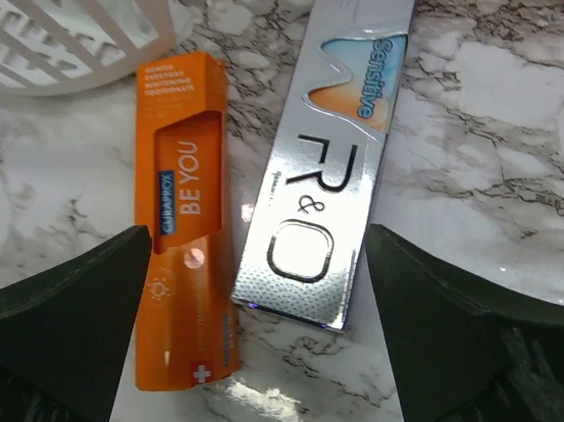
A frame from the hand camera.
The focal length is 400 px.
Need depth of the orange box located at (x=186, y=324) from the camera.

About 166 mm

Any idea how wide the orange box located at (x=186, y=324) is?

About 43 mm

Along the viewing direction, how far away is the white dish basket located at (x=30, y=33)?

About 272 mm

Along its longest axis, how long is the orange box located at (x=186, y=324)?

About 155 mm

